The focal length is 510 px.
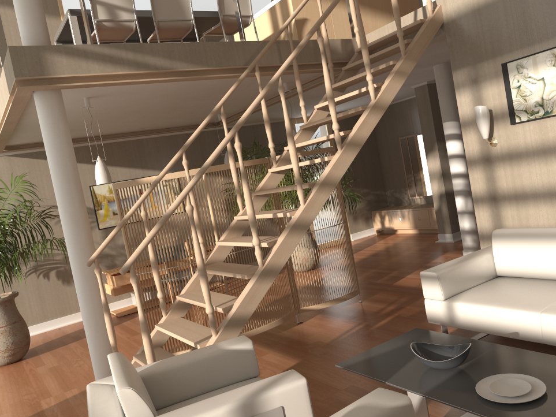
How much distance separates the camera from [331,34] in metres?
6.46

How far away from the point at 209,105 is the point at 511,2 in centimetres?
368

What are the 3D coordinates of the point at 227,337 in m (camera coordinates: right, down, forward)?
(-0.32, 0.81, 3.23)

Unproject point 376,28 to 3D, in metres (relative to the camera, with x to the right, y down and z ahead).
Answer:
(1.31, -2.41, 6.87)

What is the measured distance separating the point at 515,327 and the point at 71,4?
23.8 feet

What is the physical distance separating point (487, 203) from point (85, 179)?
5.29 meters

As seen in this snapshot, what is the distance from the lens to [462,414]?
2.77 metres

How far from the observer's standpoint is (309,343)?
436 centimetres

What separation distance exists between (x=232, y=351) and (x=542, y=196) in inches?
108

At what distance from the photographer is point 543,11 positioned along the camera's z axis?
3.73 meters

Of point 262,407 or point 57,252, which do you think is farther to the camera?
point 57,252

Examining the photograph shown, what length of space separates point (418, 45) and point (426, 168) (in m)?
5.18

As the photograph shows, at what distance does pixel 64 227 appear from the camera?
3922mm

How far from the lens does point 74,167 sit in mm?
3942

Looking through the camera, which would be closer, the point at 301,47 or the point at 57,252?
the point at 301,47

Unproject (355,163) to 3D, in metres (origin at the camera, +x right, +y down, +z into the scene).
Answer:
(1.49, -0.86, 9.79)

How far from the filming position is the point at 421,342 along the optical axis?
3106mm

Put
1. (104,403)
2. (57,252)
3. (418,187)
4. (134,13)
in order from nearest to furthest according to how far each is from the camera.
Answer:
(104,403) < (134,13) < (57,252) < (418,187)

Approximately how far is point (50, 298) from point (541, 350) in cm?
593

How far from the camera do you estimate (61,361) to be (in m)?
5.23

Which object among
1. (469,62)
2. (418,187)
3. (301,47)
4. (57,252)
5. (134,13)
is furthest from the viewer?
(418,187)

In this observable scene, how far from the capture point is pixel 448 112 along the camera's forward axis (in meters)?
6.11

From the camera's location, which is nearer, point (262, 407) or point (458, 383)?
point (262, 407)
